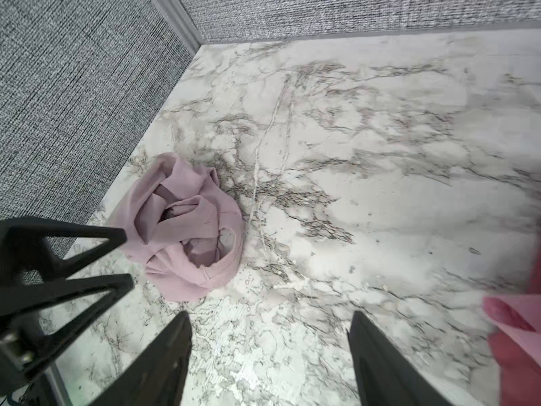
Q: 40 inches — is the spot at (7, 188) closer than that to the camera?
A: Yes
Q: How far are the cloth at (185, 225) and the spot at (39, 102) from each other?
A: 17.1 inches
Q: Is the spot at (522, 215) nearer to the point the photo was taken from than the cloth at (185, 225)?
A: Yes
